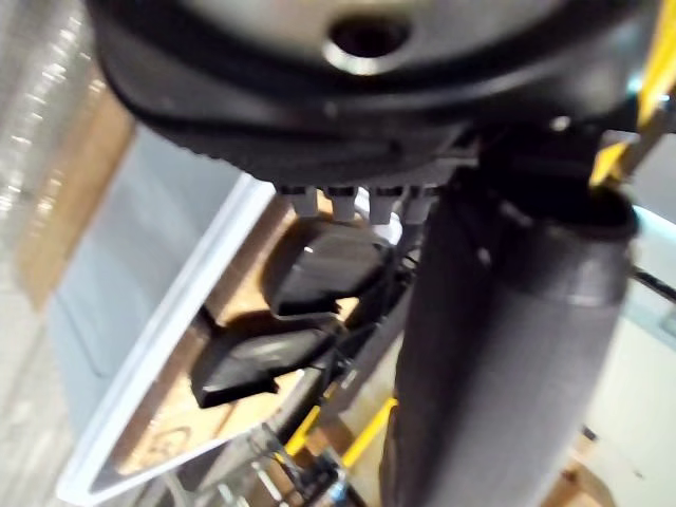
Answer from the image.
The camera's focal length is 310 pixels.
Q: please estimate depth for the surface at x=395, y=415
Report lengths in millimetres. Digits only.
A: 64
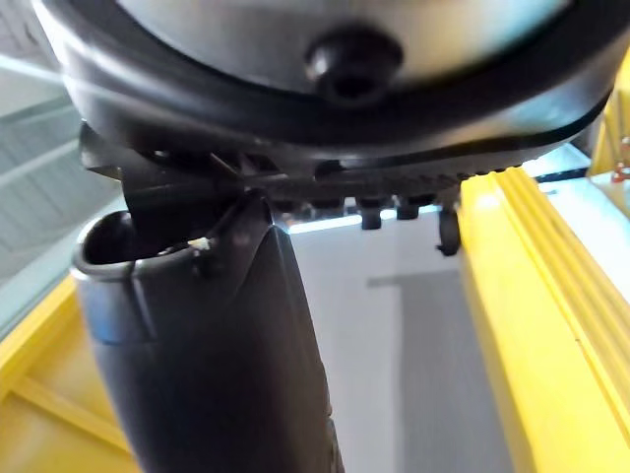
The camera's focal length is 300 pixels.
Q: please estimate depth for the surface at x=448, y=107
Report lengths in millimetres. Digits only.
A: 56
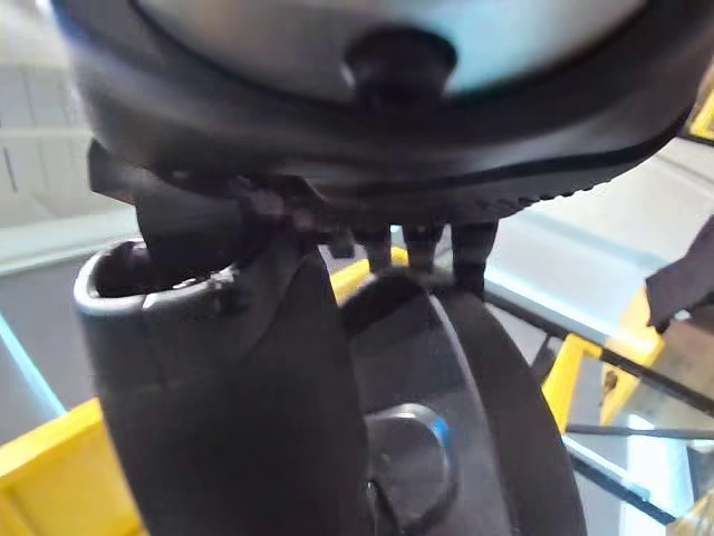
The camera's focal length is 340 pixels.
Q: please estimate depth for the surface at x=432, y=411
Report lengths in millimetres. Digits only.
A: 114
